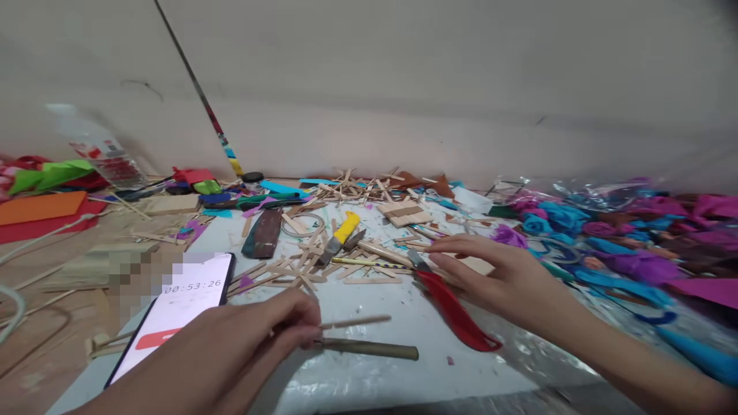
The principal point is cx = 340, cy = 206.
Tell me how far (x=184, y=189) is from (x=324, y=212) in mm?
374

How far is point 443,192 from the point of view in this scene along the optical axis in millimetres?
513

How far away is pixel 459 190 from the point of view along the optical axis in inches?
20.56

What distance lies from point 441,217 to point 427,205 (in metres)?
0.06

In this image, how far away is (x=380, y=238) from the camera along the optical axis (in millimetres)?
367

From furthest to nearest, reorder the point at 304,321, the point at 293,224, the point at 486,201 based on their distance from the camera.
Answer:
1. the point at 486,201
2. the point at 293,224
3. the point at 304,321

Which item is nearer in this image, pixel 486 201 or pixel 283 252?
pixel 283 252

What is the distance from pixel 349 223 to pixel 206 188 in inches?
13.71

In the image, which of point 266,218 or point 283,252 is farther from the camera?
point 266,218

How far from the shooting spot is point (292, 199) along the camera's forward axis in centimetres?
44.3

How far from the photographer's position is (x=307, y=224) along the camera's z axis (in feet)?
1.24

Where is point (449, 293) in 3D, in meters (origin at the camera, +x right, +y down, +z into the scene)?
(0.144, 0.153, 0.240)

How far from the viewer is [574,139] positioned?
74.2 centimetres

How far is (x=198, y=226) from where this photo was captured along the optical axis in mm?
356

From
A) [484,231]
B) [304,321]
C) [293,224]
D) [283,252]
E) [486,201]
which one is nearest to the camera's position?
[304,321]

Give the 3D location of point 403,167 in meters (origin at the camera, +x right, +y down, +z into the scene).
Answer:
(0.219, -0.181, 0.640)

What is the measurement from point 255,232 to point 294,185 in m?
0.27

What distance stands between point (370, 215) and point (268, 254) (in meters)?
0.24

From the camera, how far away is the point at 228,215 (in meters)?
0.39

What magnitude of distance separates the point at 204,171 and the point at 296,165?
0.26 metres

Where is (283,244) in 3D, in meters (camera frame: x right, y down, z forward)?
(-0.105, 0.091, 0.329)

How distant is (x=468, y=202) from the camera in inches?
19.57
